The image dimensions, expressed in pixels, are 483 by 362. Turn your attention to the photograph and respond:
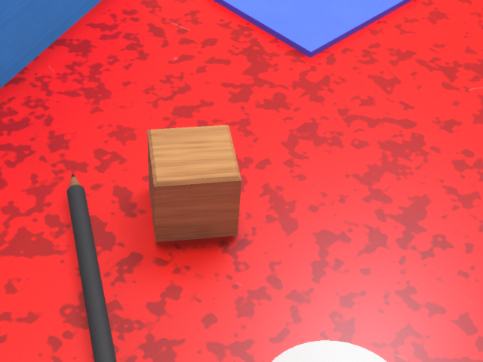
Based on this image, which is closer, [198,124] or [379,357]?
[379,357]

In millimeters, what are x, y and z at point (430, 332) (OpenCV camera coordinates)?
(75, 60, 337)

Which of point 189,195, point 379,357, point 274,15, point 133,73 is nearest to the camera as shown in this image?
point 379,357

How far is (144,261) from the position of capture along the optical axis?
356 millimetres

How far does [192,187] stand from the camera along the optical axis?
1.126 feet

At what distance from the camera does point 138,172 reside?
1.297 feet

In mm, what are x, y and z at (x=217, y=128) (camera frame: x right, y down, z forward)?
(-10, -23, 366)

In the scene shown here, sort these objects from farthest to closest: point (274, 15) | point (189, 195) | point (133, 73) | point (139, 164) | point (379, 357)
point (274, 15), point (133, 73), point (139, 164), point (189, 195), point (379, 357)

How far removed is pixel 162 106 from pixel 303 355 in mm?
176

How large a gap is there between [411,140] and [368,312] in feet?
0.375

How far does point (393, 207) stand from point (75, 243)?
14.4 cm

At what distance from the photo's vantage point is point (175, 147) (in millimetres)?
356

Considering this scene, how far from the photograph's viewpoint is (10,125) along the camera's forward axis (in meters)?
0.415

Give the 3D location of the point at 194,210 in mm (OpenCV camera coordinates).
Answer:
(-20, 12, 353)

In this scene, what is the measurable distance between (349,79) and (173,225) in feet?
0.500

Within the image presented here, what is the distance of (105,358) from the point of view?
0.310m

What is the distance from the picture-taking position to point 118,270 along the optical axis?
35.1 centimetres

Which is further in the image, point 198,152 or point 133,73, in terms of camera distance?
point 133,73

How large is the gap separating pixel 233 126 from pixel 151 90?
5.1 centimetres

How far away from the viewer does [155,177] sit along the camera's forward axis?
342 millimetres

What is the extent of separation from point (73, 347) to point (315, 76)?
0.209m

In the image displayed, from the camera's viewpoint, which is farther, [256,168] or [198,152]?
[256,168]

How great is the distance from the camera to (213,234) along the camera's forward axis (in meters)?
0.365
